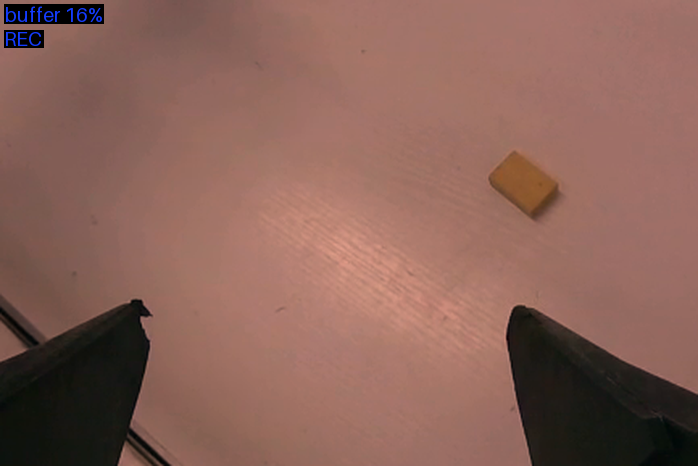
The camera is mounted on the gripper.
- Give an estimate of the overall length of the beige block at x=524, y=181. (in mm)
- around 36 mm
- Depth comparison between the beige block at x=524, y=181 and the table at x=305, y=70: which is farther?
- the table
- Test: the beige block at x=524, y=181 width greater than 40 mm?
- no
